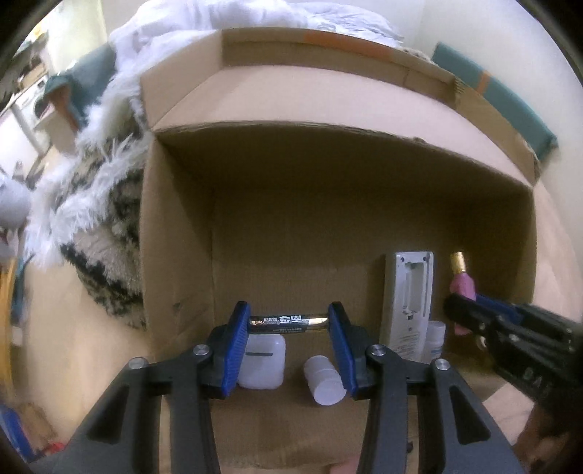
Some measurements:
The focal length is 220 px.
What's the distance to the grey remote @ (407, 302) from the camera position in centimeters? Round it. Approximately 18 cm.
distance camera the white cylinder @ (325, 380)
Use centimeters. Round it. It's roughly 14 cm from the lens.
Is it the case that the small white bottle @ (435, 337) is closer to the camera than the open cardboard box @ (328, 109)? No.
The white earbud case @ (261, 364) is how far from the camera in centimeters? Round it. Looks like 16 cm.
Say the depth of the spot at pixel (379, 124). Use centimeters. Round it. Somewhere near 9 cm.
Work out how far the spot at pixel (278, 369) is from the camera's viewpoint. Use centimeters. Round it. Looks like 17 cm.
